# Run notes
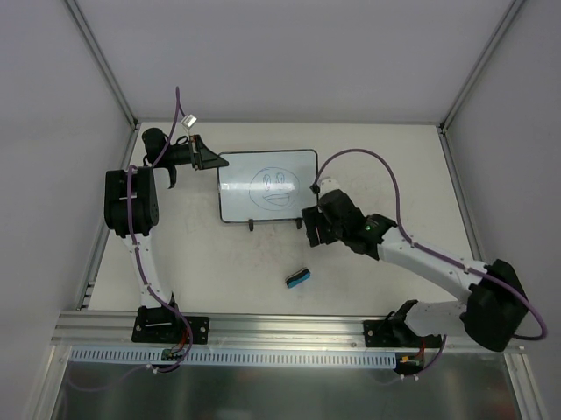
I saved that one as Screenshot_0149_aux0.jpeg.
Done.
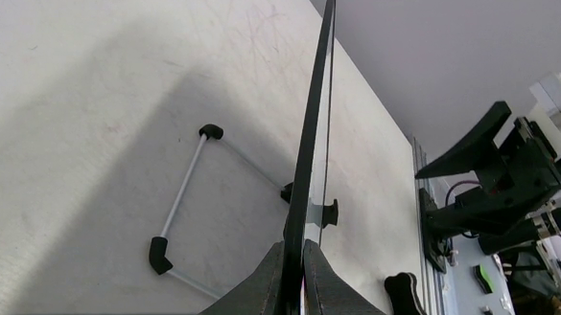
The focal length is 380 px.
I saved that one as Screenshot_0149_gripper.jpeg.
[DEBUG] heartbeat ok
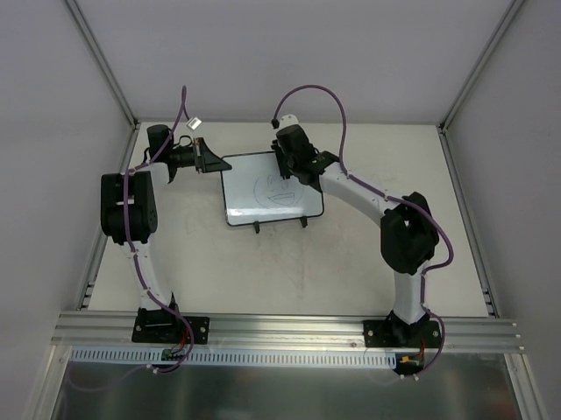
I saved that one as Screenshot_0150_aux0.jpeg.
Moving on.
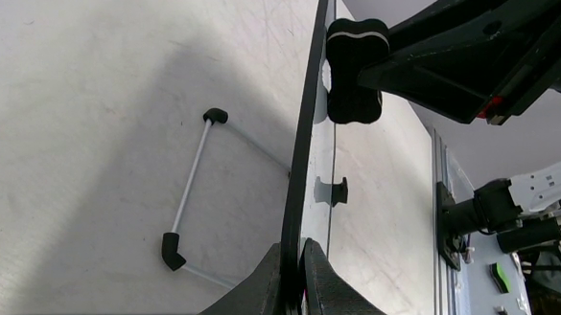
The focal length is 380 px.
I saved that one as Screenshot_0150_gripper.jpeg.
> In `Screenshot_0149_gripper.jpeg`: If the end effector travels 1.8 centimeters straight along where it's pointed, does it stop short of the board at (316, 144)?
yep
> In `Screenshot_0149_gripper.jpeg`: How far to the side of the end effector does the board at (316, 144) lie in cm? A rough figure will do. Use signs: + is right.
+1
